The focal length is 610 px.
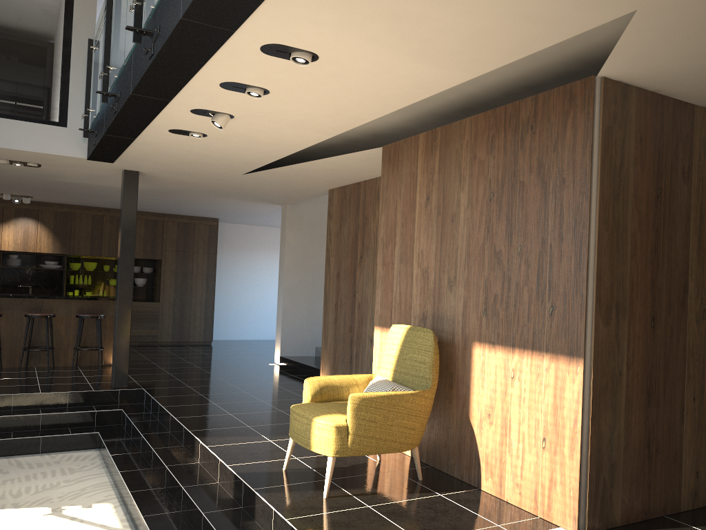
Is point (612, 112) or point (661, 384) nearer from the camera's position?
point (612, 112)

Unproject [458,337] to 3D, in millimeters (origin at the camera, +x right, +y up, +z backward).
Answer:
(792, -482, -4575)

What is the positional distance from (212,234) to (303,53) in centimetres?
998

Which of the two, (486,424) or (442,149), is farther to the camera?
(442,149)

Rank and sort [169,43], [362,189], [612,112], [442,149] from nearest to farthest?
[169,43] < [612,112] < [442,149] < [362,189]

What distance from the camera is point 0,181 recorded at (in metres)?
9.03

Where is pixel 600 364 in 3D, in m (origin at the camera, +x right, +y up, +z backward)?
(1.46, -0.54, -3.62)

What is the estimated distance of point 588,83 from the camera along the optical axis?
3639mm

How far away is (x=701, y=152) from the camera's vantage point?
13.4ft

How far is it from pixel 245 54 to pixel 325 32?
59 centimetres

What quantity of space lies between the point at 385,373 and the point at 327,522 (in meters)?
1.46

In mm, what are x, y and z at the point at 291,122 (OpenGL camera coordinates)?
(-503, 1229, -4986)

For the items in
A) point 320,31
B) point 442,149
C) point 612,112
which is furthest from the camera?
point 442,149

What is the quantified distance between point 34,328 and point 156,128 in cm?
499

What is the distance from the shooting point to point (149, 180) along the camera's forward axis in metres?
8.34

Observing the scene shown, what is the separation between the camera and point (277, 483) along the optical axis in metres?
4.23

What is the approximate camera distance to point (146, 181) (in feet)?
27.6

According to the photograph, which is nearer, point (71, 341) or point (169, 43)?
point (169, 43)

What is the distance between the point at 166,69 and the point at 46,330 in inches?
239

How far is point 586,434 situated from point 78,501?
416cm

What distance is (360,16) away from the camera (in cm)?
297

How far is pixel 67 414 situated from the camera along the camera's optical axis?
688 centimetres

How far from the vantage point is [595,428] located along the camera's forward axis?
3.60m
